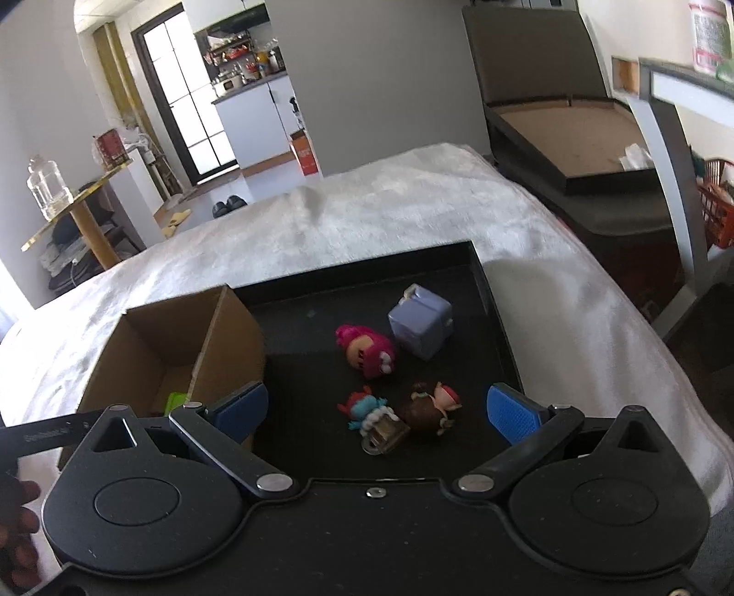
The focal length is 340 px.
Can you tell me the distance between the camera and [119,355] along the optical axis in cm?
27.4

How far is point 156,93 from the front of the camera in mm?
2224

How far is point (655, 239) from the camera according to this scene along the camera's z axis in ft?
1.248

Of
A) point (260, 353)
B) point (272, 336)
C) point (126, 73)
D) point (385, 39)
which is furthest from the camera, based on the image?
point (126, 73)

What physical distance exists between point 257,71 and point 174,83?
0.890 meters

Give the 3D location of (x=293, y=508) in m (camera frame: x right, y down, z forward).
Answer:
(-0.014, 0.036, 0.050)

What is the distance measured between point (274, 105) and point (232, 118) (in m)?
0.352

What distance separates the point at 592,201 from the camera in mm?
425

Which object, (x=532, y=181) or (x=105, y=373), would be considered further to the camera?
(x=532, y=181)

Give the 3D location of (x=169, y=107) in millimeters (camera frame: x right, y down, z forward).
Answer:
(-1913, -1811, 2351)

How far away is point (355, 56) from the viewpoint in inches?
47.22

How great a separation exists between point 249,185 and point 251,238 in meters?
2.031

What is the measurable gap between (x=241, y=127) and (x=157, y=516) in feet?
9.343

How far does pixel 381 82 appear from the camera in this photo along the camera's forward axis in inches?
50.85

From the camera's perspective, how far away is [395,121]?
1.418m

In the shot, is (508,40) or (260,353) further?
(508,40)

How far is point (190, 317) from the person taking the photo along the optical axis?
300 mm

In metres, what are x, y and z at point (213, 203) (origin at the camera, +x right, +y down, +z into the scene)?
(-1.231, -0.751, 2.306)

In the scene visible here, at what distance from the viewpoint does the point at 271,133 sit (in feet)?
7.748

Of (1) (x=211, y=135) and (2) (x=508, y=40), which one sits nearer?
(2) (x=508, y=40)

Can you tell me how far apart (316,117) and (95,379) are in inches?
56.95

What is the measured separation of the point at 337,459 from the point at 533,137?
609mm

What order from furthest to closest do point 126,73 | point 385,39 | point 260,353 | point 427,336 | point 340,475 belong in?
point 126,73
point 385,39
point 260,353
point 427,336
point 340,475
